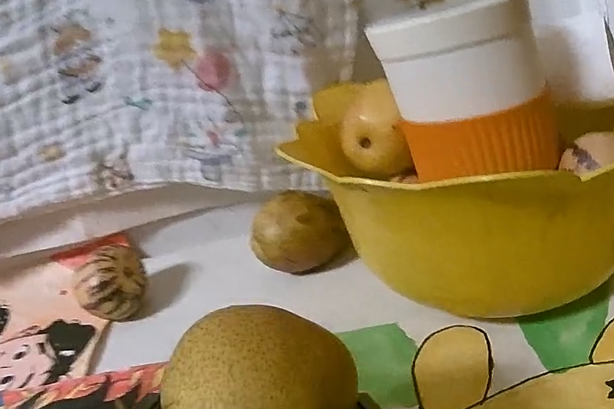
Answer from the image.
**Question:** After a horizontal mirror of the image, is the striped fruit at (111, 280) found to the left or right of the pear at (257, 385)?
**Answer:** right

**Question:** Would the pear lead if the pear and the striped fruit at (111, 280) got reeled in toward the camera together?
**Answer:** yes

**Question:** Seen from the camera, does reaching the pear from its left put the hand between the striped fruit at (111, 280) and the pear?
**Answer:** yes

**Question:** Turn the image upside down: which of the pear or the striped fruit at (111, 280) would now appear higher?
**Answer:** the pear

